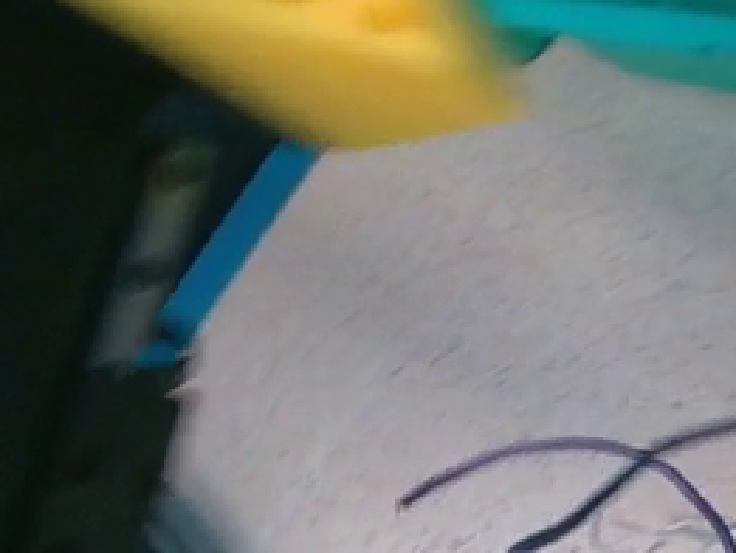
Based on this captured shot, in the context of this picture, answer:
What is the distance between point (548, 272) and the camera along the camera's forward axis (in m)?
0.548

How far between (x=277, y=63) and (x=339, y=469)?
1.449 feet

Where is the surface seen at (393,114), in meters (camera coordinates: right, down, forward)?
(0.004, -0.024, 0.168)

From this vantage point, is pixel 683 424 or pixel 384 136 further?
pixel 683 424

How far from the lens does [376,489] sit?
0.559 meters

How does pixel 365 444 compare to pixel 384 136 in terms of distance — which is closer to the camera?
pixel 384 136

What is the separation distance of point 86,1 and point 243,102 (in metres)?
0.031

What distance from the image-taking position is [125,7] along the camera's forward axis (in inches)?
6.56

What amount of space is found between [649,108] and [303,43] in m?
0.433

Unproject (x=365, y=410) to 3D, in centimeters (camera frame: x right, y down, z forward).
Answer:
(0.0, 7.2, 59.8)

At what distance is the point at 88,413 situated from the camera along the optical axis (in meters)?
0.194

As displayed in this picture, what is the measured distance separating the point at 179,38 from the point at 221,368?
564 mm

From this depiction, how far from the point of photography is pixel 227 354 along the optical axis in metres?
0.727

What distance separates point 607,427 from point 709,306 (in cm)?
6.9

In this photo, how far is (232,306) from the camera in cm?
75.2

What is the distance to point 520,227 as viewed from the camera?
1.906 ft

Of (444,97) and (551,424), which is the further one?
(551,424)

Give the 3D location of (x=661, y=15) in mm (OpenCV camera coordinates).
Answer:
(111, -99, 411)

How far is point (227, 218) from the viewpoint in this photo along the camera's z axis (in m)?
0.832

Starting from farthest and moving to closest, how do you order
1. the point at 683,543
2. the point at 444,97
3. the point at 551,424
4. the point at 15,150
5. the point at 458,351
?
the point at 458,351 > the point at 551,424 > the point at 683,543 > the point at 15,150 > the point at 444,97

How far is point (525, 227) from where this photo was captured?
0.579 metres

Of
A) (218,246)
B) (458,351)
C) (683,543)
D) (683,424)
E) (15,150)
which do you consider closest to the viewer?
(15,150)
